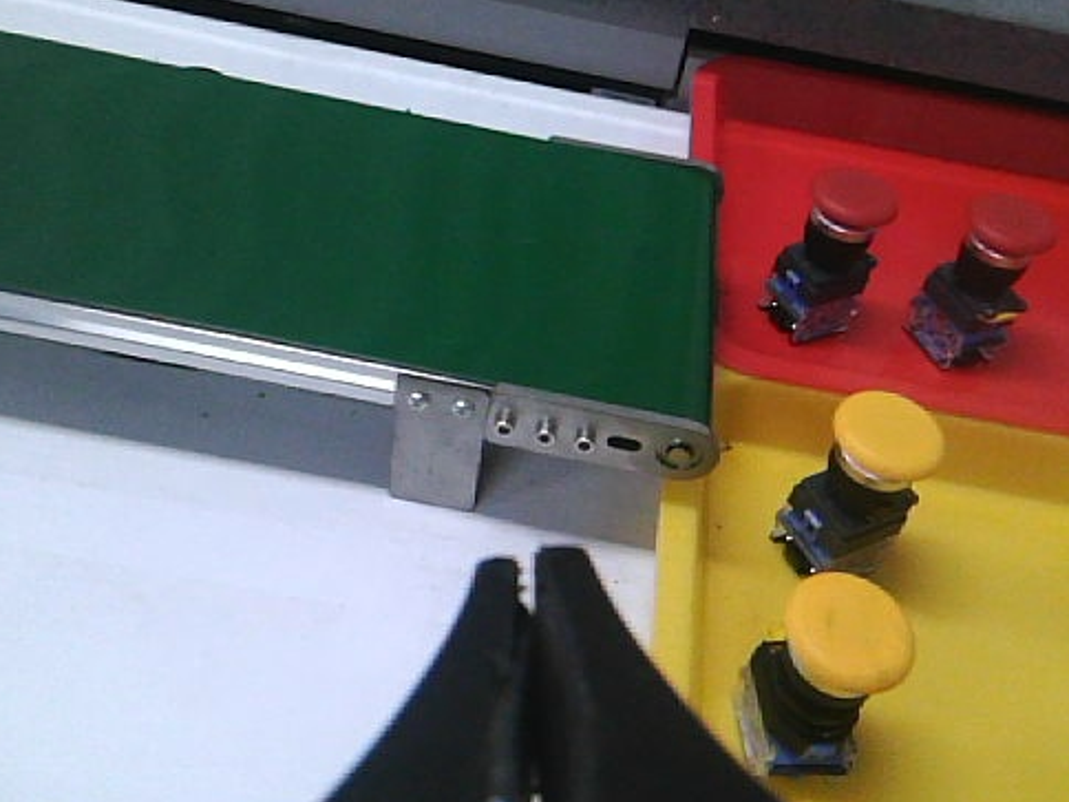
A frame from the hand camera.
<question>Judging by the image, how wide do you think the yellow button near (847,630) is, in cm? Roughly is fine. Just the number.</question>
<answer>4</answer>
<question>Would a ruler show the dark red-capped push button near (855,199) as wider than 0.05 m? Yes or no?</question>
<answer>No</answer>
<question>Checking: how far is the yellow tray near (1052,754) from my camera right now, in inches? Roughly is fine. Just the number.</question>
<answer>15</answer>
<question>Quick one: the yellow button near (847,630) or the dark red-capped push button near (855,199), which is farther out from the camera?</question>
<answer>dark red-capped push button</answer>
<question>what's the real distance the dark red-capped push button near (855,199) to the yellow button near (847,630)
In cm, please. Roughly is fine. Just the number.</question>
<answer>21</answer>
